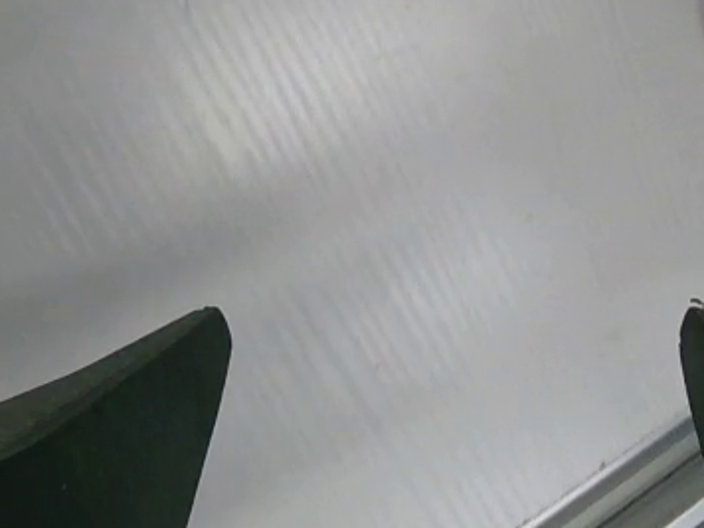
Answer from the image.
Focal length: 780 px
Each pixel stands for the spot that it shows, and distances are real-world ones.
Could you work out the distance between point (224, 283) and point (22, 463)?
153 mm
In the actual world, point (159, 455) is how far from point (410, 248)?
144 mm
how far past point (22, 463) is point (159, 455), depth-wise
36 mm
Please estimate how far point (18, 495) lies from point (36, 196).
151 mm
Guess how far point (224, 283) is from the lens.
240 mm
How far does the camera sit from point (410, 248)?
255 mm
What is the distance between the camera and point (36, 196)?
222 mm
